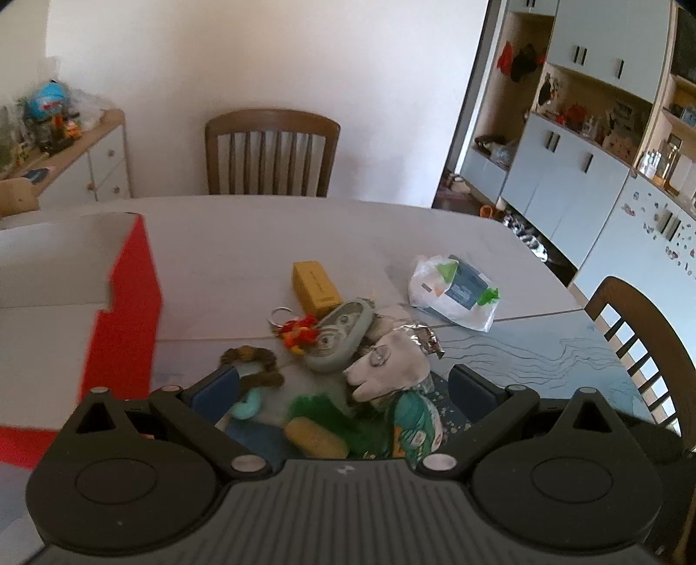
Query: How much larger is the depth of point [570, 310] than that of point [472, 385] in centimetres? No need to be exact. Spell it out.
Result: thirty-two centimetres
